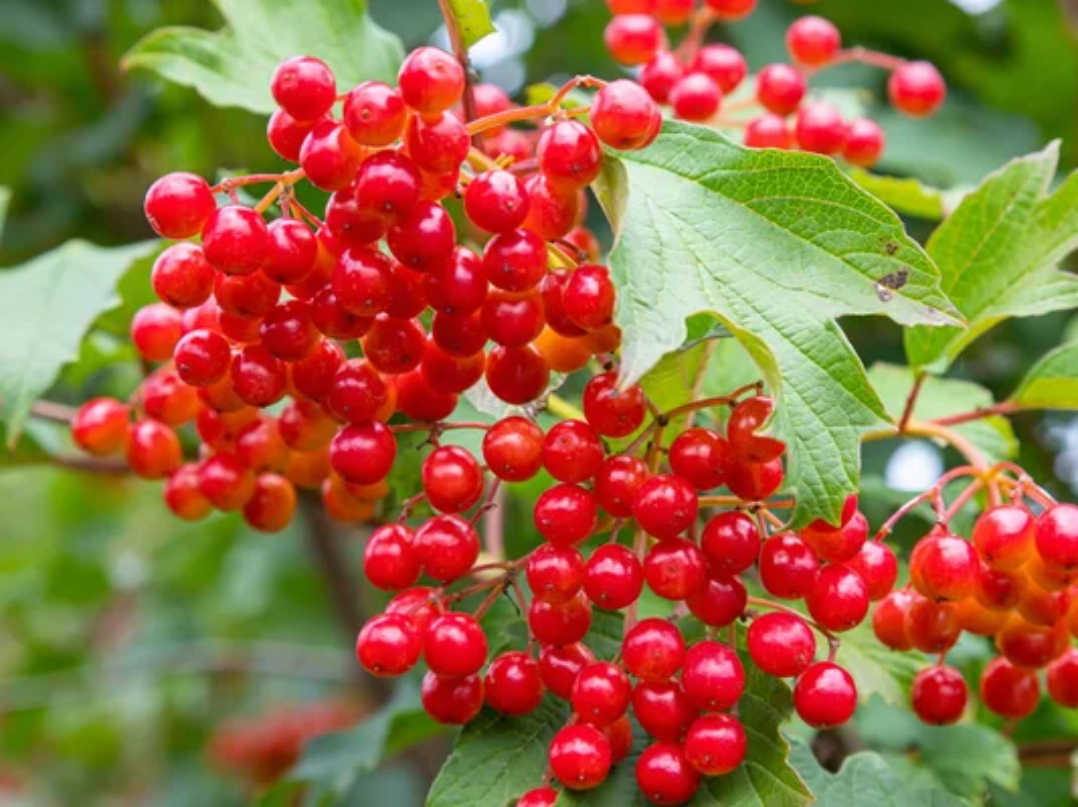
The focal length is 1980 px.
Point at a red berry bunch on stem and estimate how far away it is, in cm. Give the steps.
Pixel: (365, 288)
Opposite edges: (94, 454), (636, 85)
Size in the image = √((636 - 94)² + (454 - 85)²) = 656 px
True size ≈ 9.4 cm
Depth = focal length · true size / size in the image = 1980 · 9.4 / 656 = 28.4 cm
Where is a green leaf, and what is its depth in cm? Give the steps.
Pixel: (765, 284)
Opposite edges: (652, 146), (886, 421)
Size in the image = √((886 - 652)² + (421 - 146)²) = 361 px
True size ≈ 5.2 cm
Depth = focal length · true size / size in the image = 1980 · 5.2 / 361 = 28.5 cm
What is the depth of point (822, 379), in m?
0.276
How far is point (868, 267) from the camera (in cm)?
28.3
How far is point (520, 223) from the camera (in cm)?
27.4
